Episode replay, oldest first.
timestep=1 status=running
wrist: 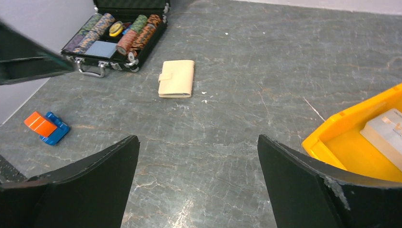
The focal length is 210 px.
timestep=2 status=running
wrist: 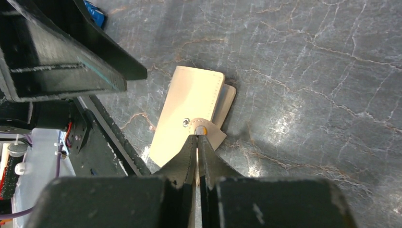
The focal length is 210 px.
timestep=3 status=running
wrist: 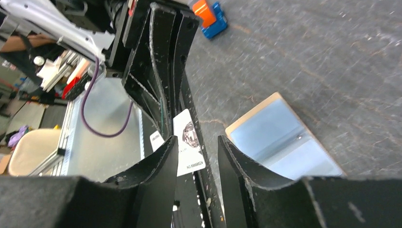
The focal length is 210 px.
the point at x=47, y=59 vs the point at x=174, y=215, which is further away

Looks like the point at x=47, y=59.

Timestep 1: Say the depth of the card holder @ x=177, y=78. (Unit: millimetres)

491 mm, roughly.

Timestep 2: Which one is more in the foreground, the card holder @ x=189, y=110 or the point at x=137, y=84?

The card holder @ x=189, y=110 is closest.

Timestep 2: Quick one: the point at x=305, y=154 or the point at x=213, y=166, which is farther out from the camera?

The point at x=305, y=154 is further.

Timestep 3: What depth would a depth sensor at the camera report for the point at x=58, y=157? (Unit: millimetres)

Depth: 706 mm.

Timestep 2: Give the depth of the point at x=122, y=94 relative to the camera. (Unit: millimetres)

320 mm or so.

